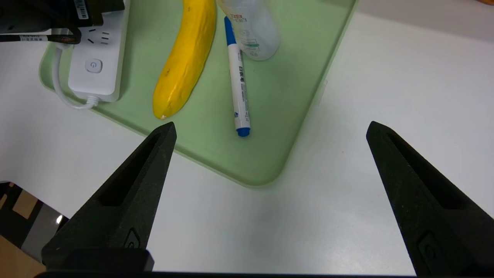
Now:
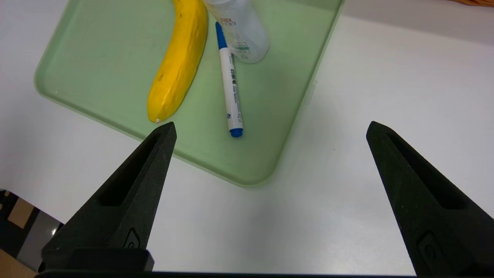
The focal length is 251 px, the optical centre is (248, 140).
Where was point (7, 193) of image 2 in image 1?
[11, 184]
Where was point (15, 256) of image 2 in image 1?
[19, 246]
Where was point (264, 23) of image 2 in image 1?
[274, 19]
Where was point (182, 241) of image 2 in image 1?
[185, 240]
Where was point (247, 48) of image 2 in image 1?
[257, 45]
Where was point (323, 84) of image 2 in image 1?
[334, 84]
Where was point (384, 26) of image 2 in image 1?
[399, 25]
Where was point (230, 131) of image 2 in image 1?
[237, 130]
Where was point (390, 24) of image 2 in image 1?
[406, 23]
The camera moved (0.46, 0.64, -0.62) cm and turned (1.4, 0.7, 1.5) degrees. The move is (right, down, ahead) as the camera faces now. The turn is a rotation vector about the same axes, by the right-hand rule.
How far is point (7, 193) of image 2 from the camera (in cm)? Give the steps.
In image 1: (11, 184)
Lens distortion: small
With the camera's turn undone = (11, 184) rotated by (-1.4, -0.7, -1.5) degrees = (5, 197)
Parallax in y = 197 - 193 = 4 px, too small to triangulate
Estimated depth ≈ 48.6 cm
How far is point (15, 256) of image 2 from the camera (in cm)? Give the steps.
In image 1: (19, 246)
Lens distortion: small
With the camera's turn undone = (19, 246) rotated by (-1.4, -0.7, -1.5) degrees = (14, 261)
Parallax in y = 261 - 256 = 5 px, too small to triangulate
Estimated depth ≈ 46.2 cm
